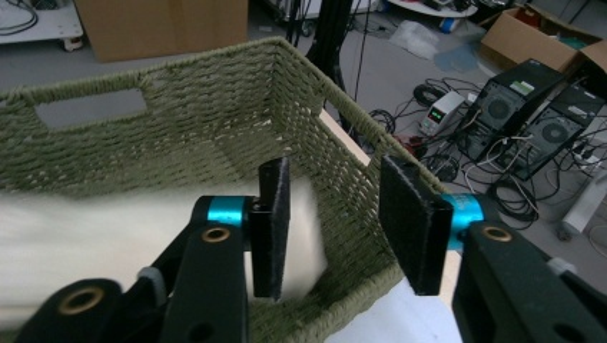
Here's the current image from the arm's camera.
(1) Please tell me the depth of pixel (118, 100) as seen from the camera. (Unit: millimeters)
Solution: The depth of pixel (118, 100) is 1180 millimeters.
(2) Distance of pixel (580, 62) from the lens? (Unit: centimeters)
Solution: Seen from the camera, pixel (580, 62) lies at a depth of 180.4 centimeters.
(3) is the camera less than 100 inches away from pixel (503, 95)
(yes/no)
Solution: Yes
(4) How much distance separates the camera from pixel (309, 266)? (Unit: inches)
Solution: The camera sees pixel (309, 266) at a depth of 11.2 inches.
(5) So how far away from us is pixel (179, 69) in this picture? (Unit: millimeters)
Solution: Pixel (179, 69) is at a depth of 288 millimeters.
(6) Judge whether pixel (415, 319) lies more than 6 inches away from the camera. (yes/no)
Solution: Yes
